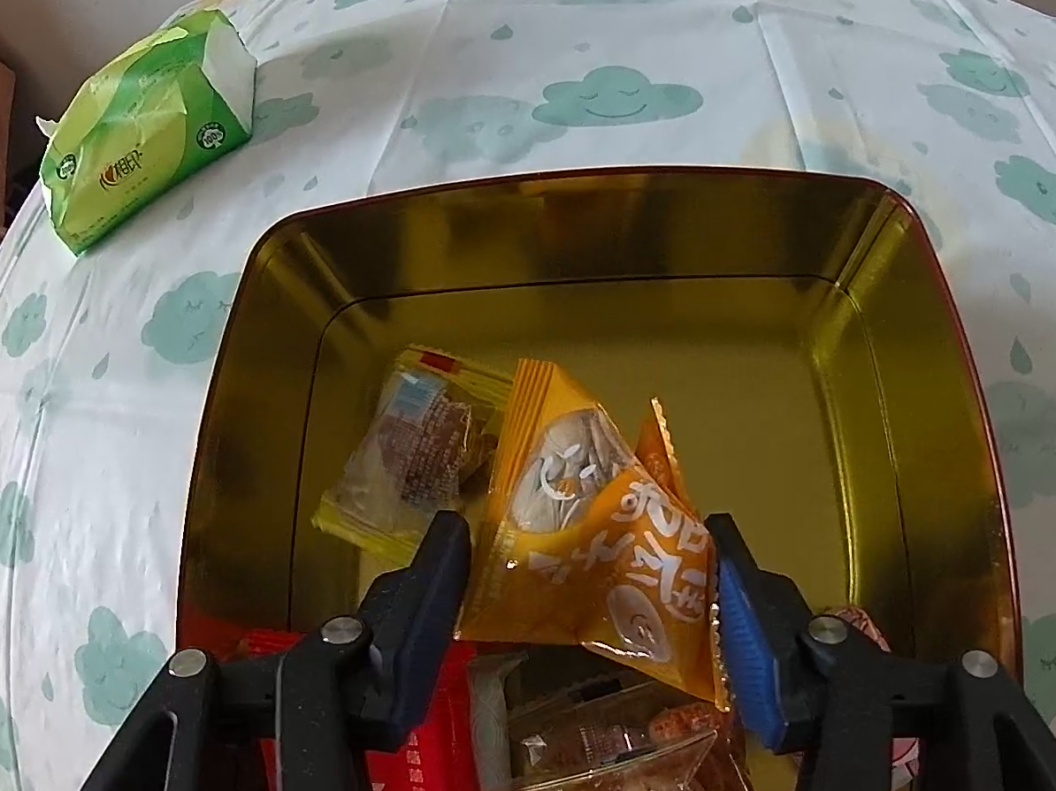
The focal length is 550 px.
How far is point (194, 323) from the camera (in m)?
0.179
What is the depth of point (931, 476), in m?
0.113
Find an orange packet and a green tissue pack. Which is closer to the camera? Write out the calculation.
Orange packet: pixel (595, 558), depth ~ 10.4 cm
Green tissue pack: pixel (173, 102), depth ~ 17.8 cm
Compare the depths: 10.4 < 17.8
Answer: orange packet
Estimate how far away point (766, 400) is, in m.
0.150
